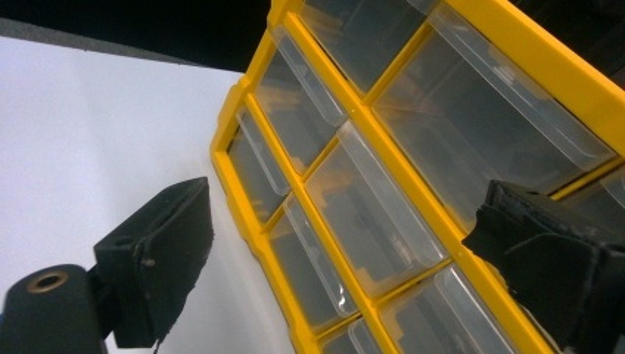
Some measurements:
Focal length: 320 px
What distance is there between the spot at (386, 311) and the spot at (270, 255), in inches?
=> 6
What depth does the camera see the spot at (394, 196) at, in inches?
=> 9
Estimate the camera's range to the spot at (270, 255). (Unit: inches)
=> 14
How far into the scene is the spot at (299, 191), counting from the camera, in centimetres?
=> 29
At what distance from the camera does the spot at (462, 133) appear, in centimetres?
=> 19
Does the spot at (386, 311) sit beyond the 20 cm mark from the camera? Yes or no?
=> yes
